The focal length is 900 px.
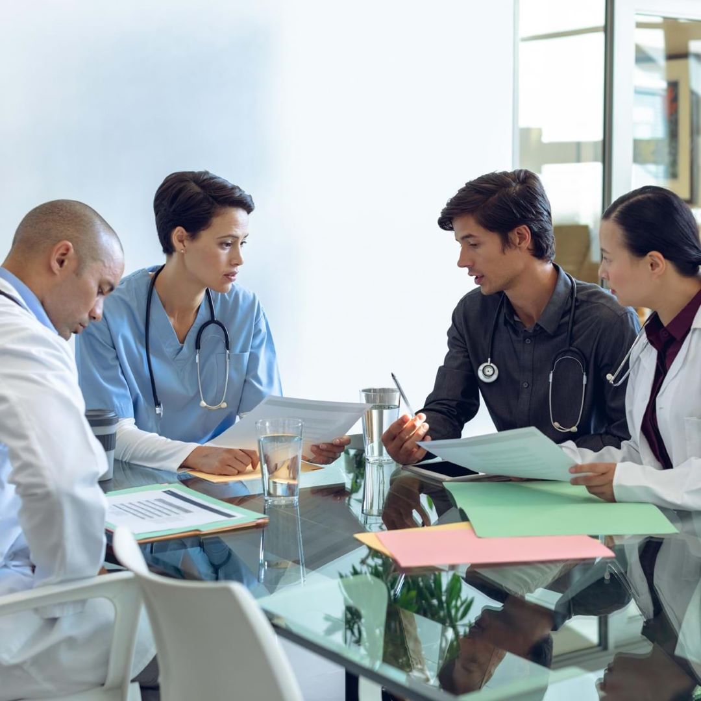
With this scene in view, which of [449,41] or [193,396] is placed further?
[449,41]

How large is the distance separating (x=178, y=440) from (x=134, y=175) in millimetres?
1234

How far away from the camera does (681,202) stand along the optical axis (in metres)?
1.81

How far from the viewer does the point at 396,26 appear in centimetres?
356

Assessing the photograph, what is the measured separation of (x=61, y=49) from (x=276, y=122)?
2.62 ft

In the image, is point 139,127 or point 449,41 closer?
point 139,127

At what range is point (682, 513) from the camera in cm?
147

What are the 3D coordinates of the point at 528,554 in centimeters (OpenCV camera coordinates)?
(24, 28, 122)

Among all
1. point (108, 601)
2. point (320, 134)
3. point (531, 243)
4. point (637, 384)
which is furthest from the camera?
point (320, 134)

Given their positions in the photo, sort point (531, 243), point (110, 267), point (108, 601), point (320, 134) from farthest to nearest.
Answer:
point (320, 134) → point (531, 243) → point (110, 267) → point (108, 601)

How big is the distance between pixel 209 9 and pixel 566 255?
2.03 m

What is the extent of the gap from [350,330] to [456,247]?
615mm

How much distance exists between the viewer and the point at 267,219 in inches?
130

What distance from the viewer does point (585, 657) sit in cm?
95

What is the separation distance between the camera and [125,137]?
2959mm

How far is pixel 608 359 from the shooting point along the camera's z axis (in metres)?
2.08

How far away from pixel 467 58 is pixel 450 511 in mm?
2753

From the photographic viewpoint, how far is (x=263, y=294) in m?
3.34

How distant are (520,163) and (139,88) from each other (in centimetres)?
182

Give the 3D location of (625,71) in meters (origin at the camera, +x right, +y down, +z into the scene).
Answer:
(1.26, -1.28, 4.11)

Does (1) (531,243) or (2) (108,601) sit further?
(1) (531,243)

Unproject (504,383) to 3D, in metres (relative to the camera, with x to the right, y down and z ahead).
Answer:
(0.38, 0.08, 2.22)

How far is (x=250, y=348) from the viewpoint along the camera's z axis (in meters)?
2.36
